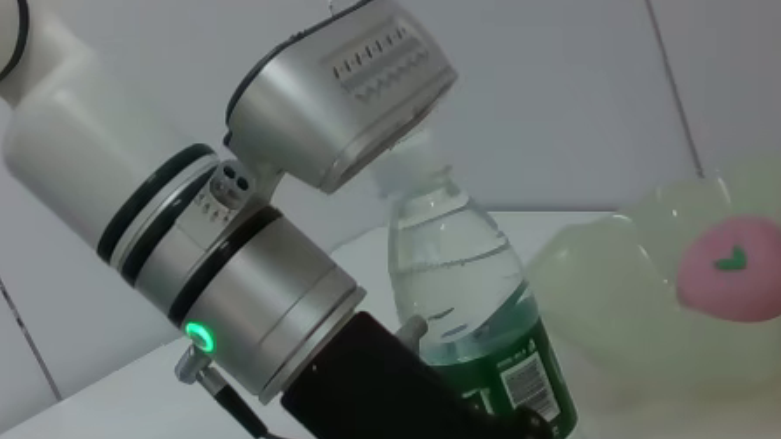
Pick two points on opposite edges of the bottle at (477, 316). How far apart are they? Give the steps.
True size ≈ 5.0 cm
Endpoints: (425, 336), (531, 296)
Size in the image = √((531 - 425)² + (336 - 296)²) = 113 px
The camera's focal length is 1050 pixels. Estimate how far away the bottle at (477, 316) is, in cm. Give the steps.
Depth = focal length × true size / size in the image = 1050 × 5.0 / 113 = 46.5 cm
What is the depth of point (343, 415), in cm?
37.4
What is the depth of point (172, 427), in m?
0.77
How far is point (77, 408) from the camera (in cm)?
90.5
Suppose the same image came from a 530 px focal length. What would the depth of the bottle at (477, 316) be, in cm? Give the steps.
Depth = focal length × true size / size in the image = 530 × 5.0 / 113 = 23.5 cm
